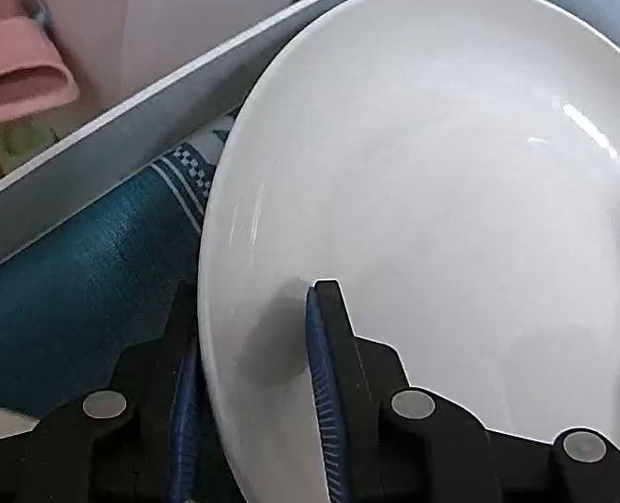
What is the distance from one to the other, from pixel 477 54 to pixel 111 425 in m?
0.15

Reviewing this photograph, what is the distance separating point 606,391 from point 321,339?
122 mm

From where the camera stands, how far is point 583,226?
180mm

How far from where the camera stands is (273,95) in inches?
5.08

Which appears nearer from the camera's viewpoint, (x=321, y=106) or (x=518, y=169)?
(x=321, y=106)

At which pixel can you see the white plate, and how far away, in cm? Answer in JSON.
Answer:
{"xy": [462, 236], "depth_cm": 16.2}

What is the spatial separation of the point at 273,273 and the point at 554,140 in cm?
11.1

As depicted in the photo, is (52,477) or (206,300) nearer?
(52,477)

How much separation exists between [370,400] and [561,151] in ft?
0.44

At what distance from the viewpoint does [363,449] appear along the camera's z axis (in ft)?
0.26

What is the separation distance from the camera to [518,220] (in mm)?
170

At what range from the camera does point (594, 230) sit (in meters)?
0.18

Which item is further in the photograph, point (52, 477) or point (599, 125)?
point (599, 125)

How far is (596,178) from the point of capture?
0.604 feet

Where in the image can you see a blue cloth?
(40, 300)

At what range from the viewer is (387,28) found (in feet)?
0.48

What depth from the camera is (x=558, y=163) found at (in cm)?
18.0

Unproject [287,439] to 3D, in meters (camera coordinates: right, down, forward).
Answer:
(-0.004, 0.041, 0.119)

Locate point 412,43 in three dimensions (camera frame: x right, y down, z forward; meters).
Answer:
(0.030, -0.059, 0.154)
